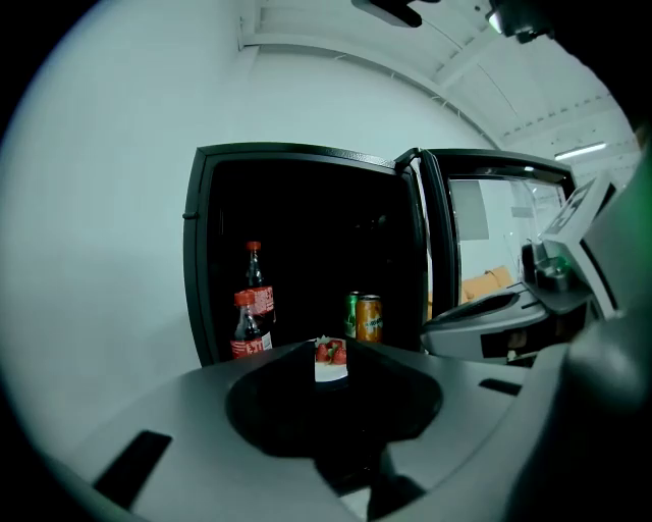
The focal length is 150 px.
What distance separates the surface at (426,181) from the camera in millimetres? Use a full sentence.
In camera coordinates, the surface at (426,181) has a depth of 220 millimeters.

Please report the distance between the lens and the surface at (365,319). I need it in millimetres. Use a full sentence.
The surface at (365,319) is at a depth of 297 millimeters.

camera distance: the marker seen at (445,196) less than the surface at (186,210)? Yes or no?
This photo doesn't show any marker.

Give the pixel coordinates of the fridge.
(306,152)

